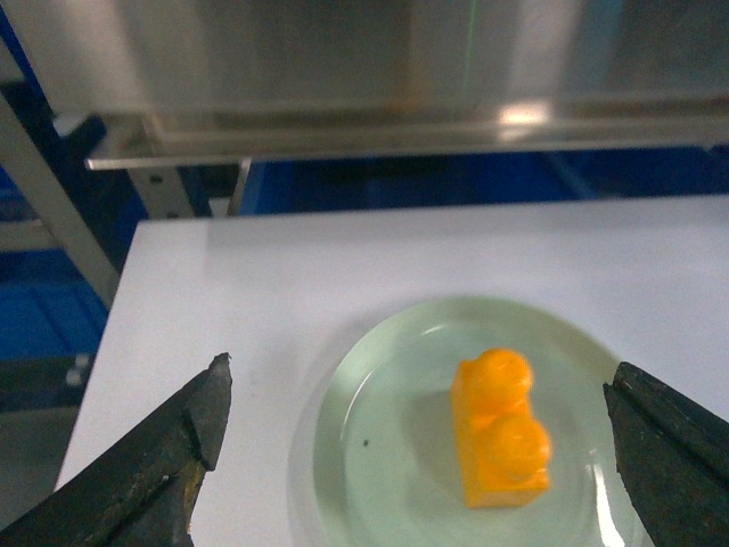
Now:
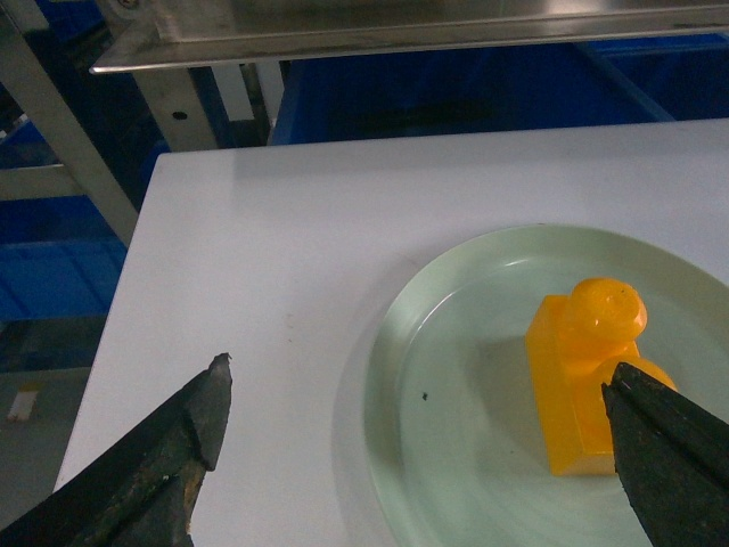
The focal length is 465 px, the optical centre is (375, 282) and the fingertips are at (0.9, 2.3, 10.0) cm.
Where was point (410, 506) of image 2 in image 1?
[350, 538]
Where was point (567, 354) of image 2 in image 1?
[475, 409]
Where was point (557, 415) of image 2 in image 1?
[469, 458]
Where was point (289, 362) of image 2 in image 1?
[252, 414]
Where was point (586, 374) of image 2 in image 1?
[486, 425]
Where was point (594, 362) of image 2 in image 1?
[492, 416]
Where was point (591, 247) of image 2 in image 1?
[505, 317]
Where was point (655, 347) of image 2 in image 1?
[546, 400]
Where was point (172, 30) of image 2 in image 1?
[156, 126]
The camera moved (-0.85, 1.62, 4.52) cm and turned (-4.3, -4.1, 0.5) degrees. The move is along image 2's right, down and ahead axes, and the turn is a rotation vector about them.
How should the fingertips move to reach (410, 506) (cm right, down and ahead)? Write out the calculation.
In image 1: (350, 538)
Lens distortion: small
Corrected for the turn = (350, 538) rotated by (4.3, 4.1, -0.5) degrees = (386, 494)
Shift in x = 386 − 410 = -24 px
Pixels from centre = 386 − 375 = 11 px
Depth = (focal length × move right − pixels from centre × move ahead) / shift = (465 × (-0.85) − 11 × 4.52) / (-24) = (-395.25 − 49.72) / (-24) = -444.97 / (-24) = 18.5 cm
Right of the camera = (x − centre x) × depth / focal length = (410 − 375) × 18.5 / 465 = 1.4 cm
Down from the camera = (y − centre y) × depth / focal length = (506 − 282) × 18.5 / 465 = 8.9 cm
From the fingertips = (right, down, depth) − fingertips = (1.4, 8.9, 18.5) − (0.9, 2.3, 10.0) = (0.5, 6.6, 8.5) cm
Would the fingertips close on that exact spot? no
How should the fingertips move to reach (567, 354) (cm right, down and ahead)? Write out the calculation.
In image 1: (475, 409)
Lens distortion: small
Corrected for the turn = (475, 409) rotated by (4.3, 4.1, -0.5) degrees = (509, 373)
Shift in x = 509 − 567 = -58 px
Pixels from centre = 509 − 375 = 134 px
Depth = (focal length × move right − pixels from centre × move ahead) / shift = (465 × (-0.85) − 134 × 4.52) / (-58) = (-395.25 − 605.68) / (-58) = -1000.93 / (-58) = 17.3 cm
Right of the camera = (x − centre x) × depth / focal length = (567 − 375) × 17.3 / 465 = 7.1 cm
Down from the camera = (y − centre y) × depth / focal length = (354 − 282) × 17.3 / 465 = 2.7 cm
From the fingertips = (right, down, depth) − fingertips = (7.1, 2.7, 17.3) − (0.9, 2.3, 10.0) = (6.2, 0.4, 7.3) cm
Would the fingertips close on that exact spot? no
